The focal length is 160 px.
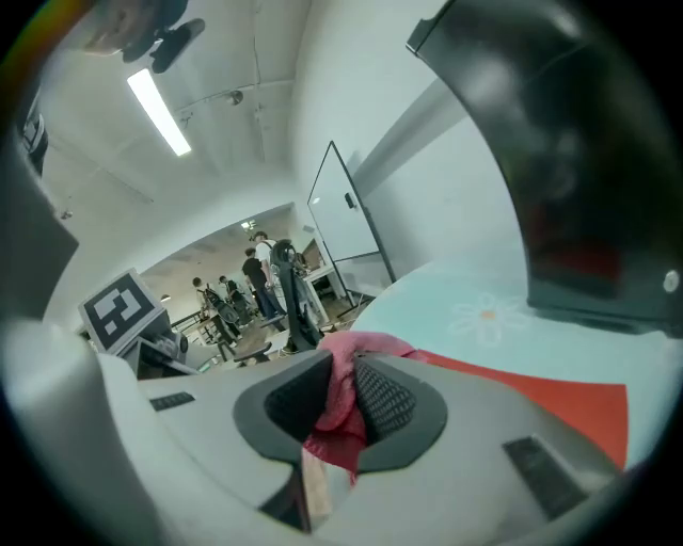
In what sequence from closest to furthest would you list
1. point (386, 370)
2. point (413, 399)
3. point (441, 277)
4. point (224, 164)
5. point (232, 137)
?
point (413, 399)
point (386, 370)
point (441, 277)
point (232, 137)
point (224, 164)

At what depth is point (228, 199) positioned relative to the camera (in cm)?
244.6

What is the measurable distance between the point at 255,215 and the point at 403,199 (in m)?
2.645

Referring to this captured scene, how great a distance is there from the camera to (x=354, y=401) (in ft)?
0.297

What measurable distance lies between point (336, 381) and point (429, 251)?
1.128 m

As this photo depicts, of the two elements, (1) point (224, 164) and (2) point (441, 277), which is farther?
(1) point (224, 164)

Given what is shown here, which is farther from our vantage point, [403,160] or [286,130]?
[286,130]

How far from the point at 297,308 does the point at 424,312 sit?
91.3 cm

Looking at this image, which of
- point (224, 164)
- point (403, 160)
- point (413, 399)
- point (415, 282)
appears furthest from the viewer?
point (224, 164)

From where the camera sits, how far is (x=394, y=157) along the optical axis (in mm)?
913

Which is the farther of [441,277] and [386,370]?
[441,277]

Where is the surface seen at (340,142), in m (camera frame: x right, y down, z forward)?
(-0.015, -1.044, 1.099)

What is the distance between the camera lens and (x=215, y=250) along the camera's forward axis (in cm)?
345.4

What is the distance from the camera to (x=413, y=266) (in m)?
1.231

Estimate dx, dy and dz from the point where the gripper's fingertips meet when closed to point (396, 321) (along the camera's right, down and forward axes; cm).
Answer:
(13.3, 6.6, 25.2)

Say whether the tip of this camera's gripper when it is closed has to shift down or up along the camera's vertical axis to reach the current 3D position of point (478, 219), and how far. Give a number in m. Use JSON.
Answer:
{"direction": "up", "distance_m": 0.311}

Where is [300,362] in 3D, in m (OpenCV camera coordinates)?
(-0.024, 0.051, 0.081)

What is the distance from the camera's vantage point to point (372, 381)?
0.076 metres

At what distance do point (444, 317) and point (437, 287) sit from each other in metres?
0.151

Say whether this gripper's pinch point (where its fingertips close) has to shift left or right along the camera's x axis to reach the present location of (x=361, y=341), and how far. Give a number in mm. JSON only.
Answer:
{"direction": "right", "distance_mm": 20}

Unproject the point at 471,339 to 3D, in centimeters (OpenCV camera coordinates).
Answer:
(19.9, 10.7, 20.0)

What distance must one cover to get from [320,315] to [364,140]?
7.132ft

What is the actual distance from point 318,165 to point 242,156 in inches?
75.55

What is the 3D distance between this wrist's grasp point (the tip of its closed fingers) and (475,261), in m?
0.552

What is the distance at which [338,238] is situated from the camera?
1.604m

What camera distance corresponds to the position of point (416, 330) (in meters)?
0.293

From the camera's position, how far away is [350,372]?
98mm
